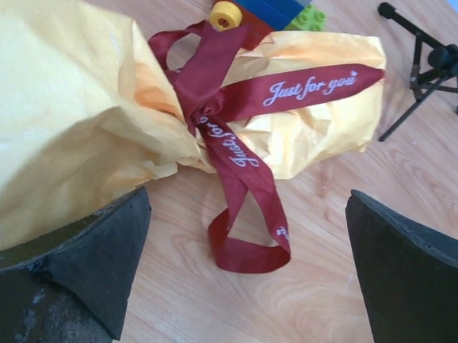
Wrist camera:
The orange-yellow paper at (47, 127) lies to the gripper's left.
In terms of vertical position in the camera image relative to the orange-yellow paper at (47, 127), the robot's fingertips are further down.
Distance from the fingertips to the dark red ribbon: 0.097 m.
